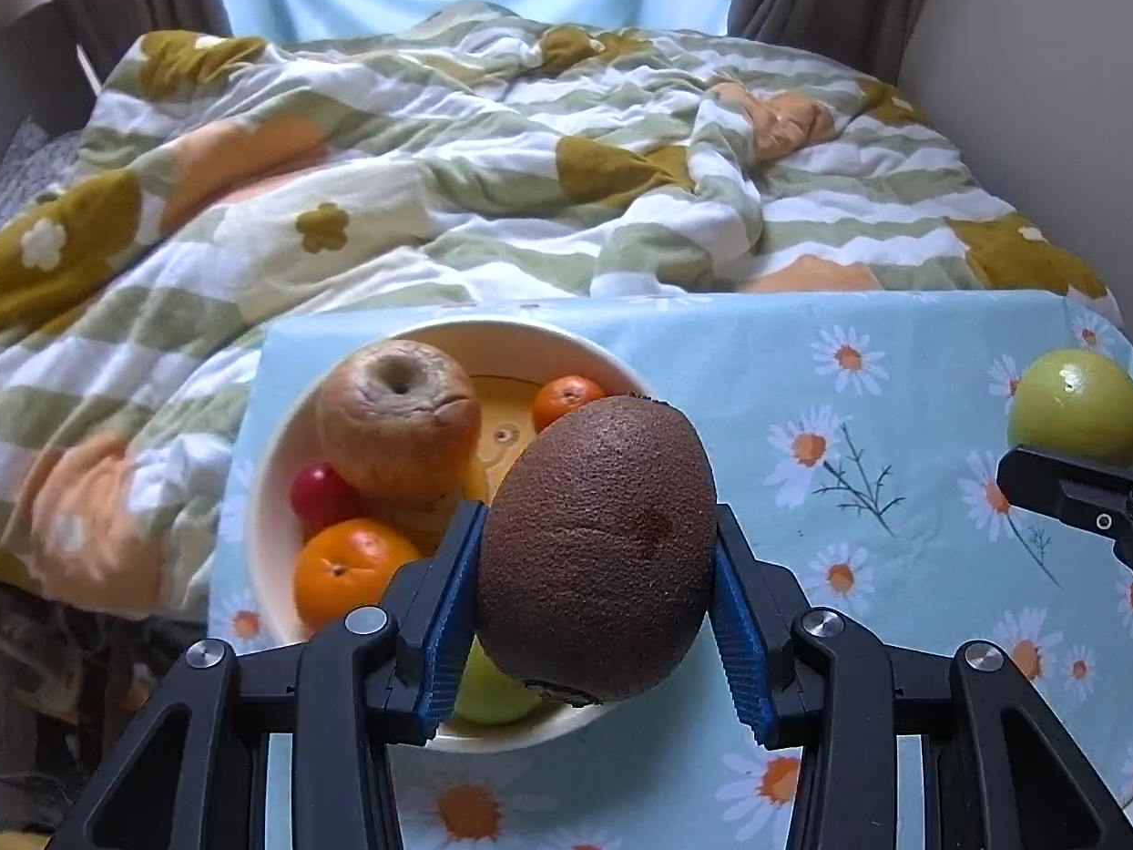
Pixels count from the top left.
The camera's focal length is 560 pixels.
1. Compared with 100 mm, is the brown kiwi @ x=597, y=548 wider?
no
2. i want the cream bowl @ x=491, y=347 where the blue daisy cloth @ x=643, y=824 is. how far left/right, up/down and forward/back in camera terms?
right: 71 mm, down: 194 mm, back: 106 mm
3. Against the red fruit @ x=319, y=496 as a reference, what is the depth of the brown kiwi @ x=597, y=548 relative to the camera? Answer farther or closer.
closer
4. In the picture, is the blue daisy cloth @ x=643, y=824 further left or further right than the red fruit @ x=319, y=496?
right
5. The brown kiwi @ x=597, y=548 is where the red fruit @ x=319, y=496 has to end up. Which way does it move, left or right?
right
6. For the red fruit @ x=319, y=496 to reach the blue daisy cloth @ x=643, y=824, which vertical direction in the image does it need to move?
down
